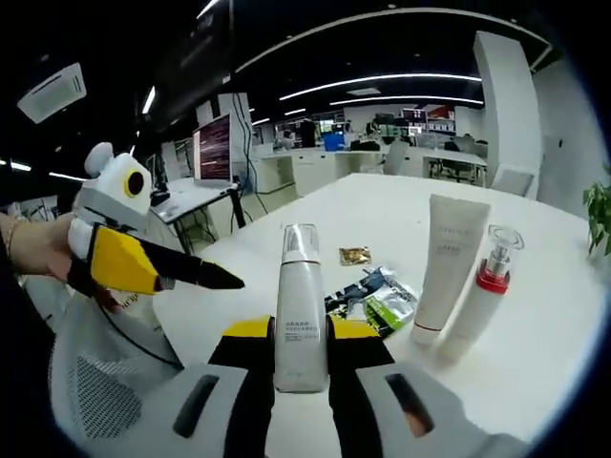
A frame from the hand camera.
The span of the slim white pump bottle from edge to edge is 27 millimetres.
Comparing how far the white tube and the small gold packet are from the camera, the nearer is the white tube.
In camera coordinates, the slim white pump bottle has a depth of 101 millimetres.
